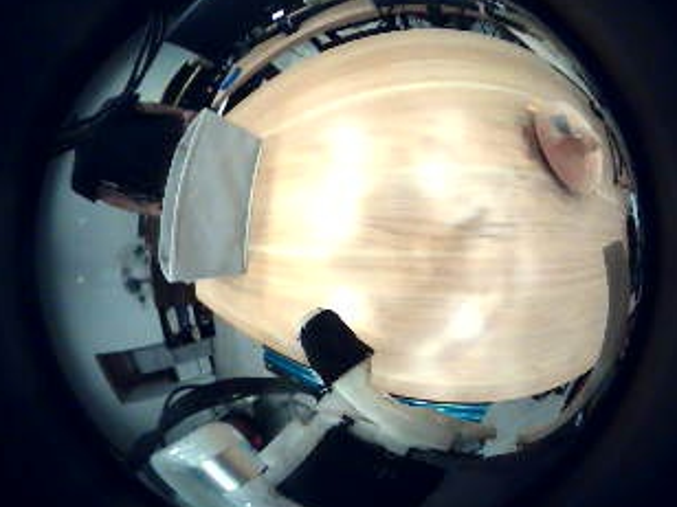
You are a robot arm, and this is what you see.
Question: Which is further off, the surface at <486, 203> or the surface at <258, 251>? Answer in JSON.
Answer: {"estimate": "surface at <258, 251>"}

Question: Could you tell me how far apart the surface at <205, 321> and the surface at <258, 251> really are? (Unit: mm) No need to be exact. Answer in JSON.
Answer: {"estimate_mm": 2668}

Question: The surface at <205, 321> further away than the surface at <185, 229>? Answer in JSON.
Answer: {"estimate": true}

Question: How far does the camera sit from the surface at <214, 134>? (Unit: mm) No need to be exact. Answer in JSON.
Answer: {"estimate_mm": 214}

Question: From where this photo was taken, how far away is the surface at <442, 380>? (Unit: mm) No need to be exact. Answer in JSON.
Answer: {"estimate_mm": 171}

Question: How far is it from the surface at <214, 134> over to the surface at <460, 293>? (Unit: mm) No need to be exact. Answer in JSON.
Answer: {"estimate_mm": 466}

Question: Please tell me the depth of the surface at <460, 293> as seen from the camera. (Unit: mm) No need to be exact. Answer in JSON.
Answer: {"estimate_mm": 167}

